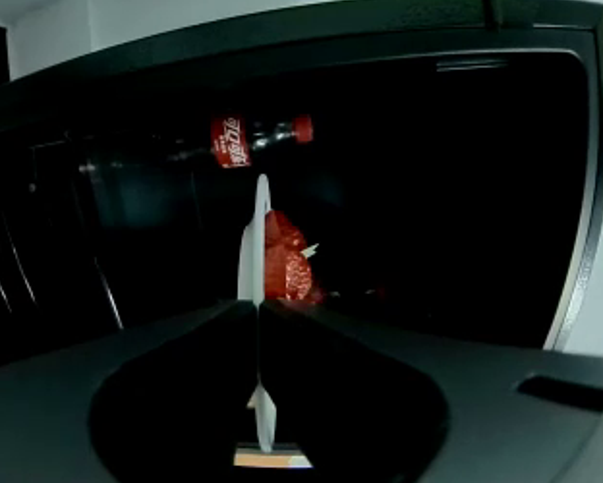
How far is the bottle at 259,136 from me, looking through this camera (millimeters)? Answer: 226 millimeters
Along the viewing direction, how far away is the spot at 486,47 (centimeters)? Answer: 11.3 centimeters
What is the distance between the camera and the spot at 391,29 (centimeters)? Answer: 9.8 centimeters
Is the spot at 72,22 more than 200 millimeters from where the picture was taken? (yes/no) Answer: yes
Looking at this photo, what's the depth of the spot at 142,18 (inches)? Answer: 14.6 inches
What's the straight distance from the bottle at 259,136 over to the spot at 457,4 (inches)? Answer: 6.6 inches
